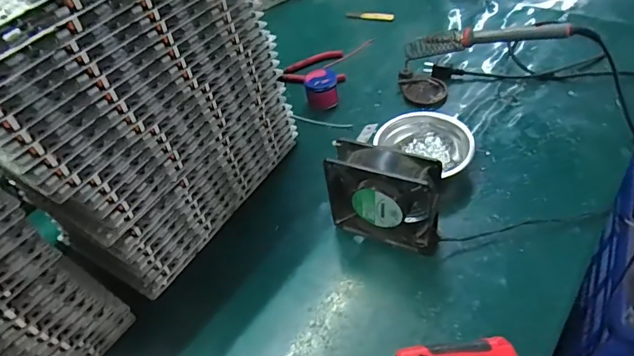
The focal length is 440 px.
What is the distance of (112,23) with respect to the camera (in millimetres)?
369

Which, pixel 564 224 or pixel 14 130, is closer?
pixel 14 130

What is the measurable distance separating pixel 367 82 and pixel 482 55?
0.216 metres

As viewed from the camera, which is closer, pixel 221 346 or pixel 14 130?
pixel 14 130

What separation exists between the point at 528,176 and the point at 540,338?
214 millimetres

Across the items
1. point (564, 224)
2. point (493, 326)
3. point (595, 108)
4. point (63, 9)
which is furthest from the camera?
point (595, 108)

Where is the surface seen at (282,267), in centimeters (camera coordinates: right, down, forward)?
(-4.2, 10.8, 53.5)

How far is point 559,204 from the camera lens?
53.1 centimetres

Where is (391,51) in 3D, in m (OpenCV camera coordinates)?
(0.134, -0.227, 0.793)

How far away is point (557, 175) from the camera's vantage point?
1.847ft

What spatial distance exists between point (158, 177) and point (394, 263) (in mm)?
282

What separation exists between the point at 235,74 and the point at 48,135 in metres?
0.219

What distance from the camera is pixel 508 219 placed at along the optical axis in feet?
1.729

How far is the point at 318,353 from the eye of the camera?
0.453m

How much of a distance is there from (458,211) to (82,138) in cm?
42.4

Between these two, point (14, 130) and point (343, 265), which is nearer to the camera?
point (14, 130)

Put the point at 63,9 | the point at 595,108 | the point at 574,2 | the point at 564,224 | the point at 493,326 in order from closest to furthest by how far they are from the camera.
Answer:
the point at 63,9 < the point at 493,326 < the point at 564,224 < the point at 595,108 < the point at 574,2

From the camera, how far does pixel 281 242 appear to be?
0.558 m

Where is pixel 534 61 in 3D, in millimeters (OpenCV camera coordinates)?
(348, -186, 709)

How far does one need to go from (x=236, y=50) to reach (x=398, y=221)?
26.4 cm

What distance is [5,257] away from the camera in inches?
14.35

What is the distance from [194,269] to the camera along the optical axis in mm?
545

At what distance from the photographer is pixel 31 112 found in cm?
34.4
